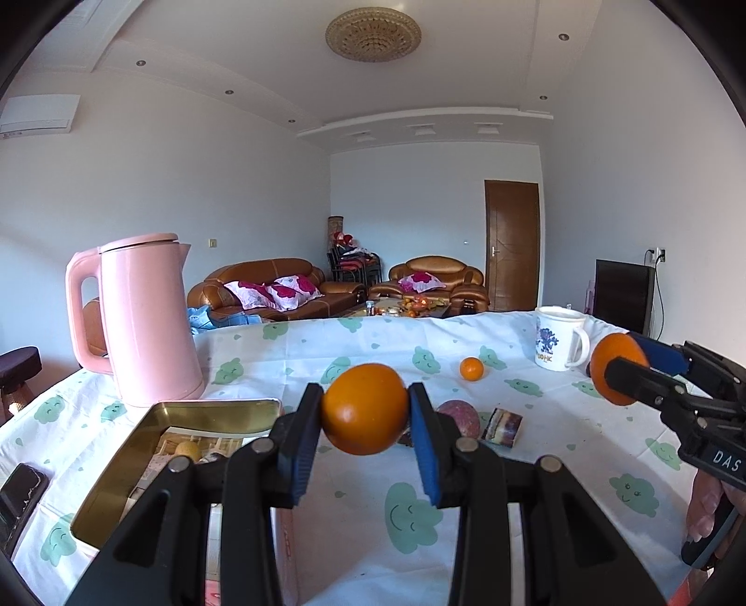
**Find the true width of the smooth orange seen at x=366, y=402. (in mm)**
34 mm

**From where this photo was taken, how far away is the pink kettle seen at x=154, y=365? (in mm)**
287 mm

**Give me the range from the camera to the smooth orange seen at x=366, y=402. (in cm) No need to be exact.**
10 cm

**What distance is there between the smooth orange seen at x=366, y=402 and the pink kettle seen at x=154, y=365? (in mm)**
329 mm

